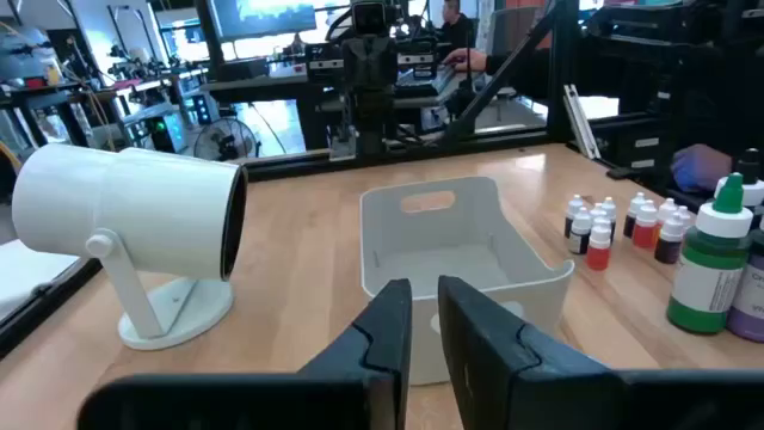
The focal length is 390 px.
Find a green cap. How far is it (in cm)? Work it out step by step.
Location: (728, 204)
Edges: (727, 213), (730, 175)
Size in pixels = sqrt((730 - 727)**2 + (213 - 175)**2) = 38 px
True size ~ 2.4 cm
Depth = focal length * true size / size in pixels = 390 * 2.4 / 38 = 24.6 cm
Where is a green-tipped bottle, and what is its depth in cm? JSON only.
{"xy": [718, 243], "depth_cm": 25.2}
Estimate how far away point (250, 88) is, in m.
1.215
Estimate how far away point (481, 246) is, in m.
0.427
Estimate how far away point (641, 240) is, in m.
0.393
